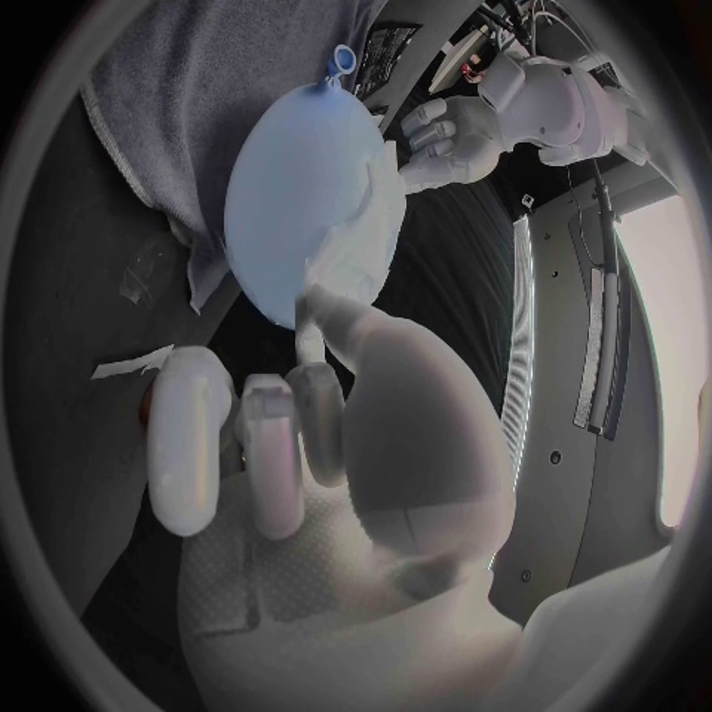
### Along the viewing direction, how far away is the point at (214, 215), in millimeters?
about 138 mm

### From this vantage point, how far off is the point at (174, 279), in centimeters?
about 14.5 cm

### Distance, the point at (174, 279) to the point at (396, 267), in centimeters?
about 90.8 cm

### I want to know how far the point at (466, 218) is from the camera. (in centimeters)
about 125.2 cm

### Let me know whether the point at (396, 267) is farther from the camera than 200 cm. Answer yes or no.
no

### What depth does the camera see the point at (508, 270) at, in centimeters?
about 154.1 cm

